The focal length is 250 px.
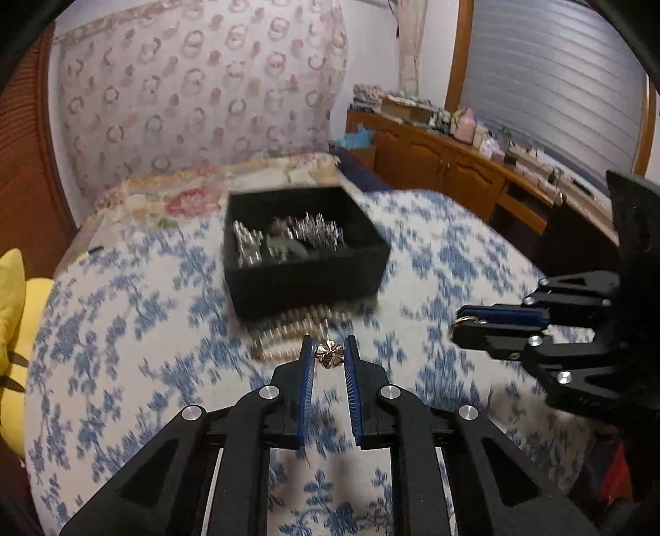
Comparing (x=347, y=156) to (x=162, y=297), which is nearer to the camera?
(x=162, y=297)

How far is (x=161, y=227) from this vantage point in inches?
29.77

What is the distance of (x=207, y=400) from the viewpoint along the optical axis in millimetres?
148

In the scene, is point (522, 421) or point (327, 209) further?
point (327, 209)

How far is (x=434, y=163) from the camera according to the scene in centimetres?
135.8

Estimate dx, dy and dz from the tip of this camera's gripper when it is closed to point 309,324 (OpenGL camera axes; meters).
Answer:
(-0.016, 0.000, -0.069)

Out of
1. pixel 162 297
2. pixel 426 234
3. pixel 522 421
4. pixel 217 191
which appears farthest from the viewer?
pixel 217 191

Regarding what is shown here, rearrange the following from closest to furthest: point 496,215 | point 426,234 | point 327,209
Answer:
point 327,209, point 426,234, point 496,215

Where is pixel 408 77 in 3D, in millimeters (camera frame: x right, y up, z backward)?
(646, 1659, -1503)

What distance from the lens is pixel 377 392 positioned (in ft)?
0.268

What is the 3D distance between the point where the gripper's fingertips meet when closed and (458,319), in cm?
7.7

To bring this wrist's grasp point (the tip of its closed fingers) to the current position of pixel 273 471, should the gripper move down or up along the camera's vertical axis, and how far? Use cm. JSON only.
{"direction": "down", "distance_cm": 8.2}

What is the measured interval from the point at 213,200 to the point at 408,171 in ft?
4.174

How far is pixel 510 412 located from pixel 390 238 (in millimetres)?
242

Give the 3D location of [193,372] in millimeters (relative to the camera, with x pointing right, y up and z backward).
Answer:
(-102, -69, -161)

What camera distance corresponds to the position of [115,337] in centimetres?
16.6

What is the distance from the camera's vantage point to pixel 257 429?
0.063m

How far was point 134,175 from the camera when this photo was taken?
140.1cm

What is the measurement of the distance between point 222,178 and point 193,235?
0.964m

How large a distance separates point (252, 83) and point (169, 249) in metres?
1.890

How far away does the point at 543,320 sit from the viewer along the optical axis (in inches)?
4.25

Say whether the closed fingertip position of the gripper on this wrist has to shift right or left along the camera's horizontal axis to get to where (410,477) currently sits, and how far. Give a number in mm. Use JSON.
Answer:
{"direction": "right", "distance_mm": 20}

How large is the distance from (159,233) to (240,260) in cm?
15.0

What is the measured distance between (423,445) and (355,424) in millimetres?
25

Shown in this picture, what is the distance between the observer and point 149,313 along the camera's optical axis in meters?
0.192

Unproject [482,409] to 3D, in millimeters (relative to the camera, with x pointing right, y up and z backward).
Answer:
(121, -102, -156)

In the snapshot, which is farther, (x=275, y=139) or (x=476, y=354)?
(x=275, y=139)
